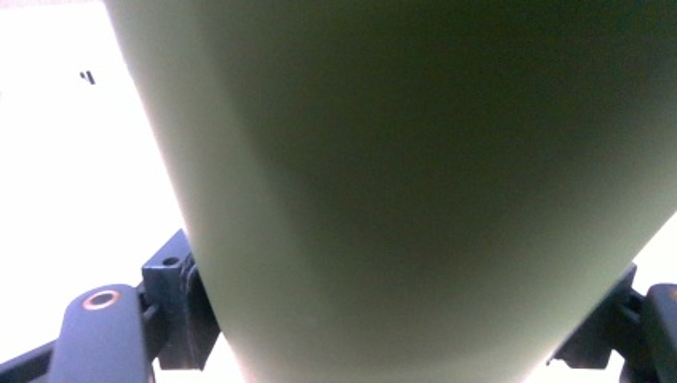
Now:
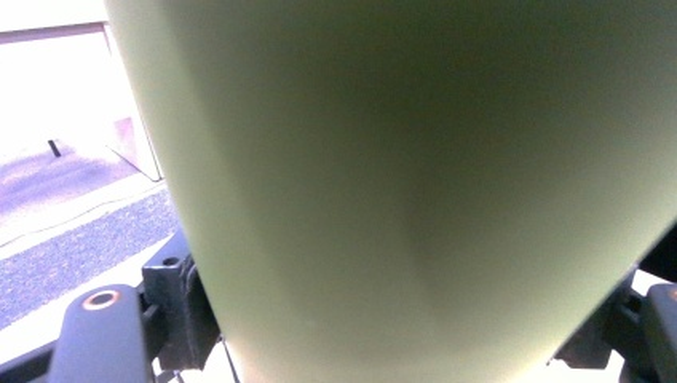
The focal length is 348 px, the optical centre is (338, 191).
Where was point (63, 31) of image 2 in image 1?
out of view
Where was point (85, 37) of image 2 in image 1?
out of view
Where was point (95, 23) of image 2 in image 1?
out of view
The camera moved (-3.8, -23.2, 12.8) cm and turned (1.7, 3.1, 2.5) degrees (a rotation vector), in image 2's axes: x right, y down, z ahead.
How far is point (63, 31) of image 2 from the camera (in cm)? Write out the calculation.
Match in image 1: out of view, so can't triangulate
Estimated depth ≈ 118.7 cm
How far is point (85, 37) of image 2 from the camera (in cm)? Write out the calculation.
Match in image 1: out of view, so can't triangulate
Estimated depth ≈ 123.6 cm
